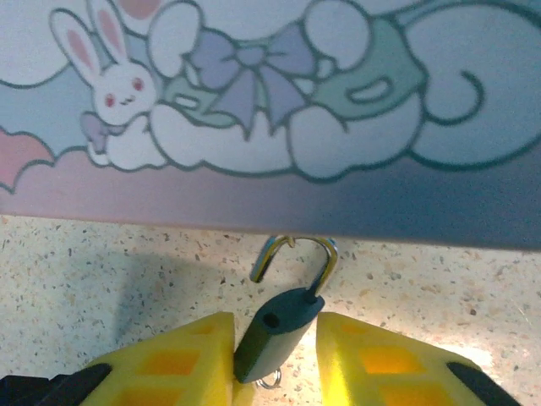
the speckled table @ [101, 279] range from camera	161 millimeters
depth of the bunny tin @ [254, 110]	51 millimeters
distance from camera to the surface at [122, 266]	157 millimeters
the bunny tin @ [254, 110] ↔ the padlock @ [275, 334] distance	54 millimeters
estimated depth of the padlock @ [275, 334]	80 millimeters
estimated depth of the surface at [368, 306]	123 millimeters
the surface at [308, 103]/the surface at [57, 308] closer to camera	The surface at [308, 103]
